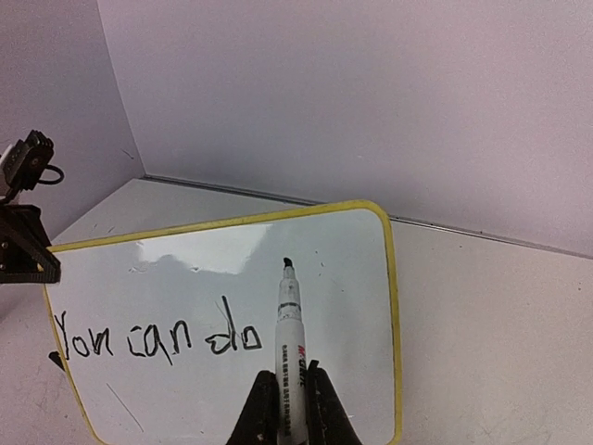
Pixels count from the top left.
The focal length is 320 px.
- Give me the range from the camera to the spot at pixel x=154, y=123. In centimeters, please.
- 73.1 cm
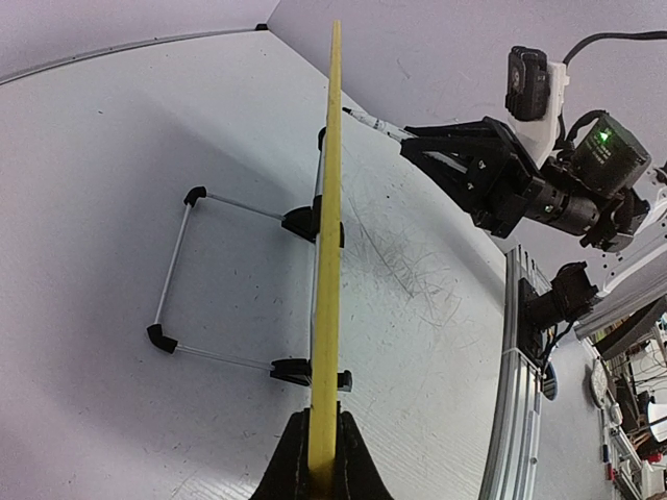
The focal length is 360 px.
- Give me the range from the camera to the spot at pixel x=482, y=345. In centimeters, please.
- 46.7 cm
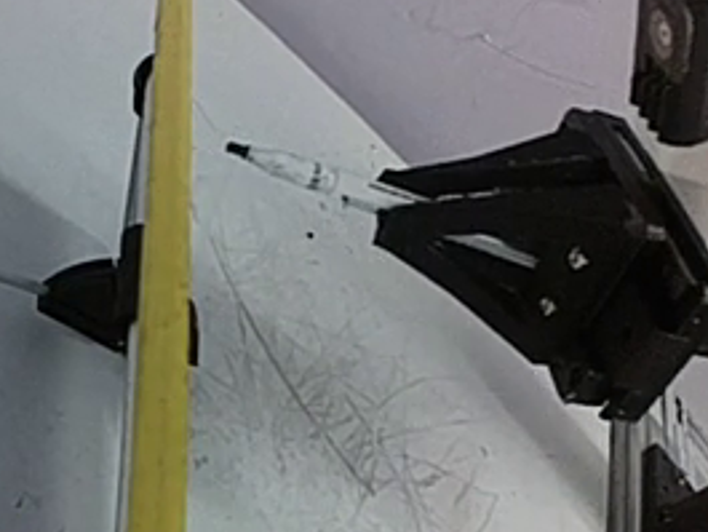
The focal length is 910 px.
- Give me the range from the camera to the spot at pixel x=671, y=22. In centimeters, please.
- 25.1 cm
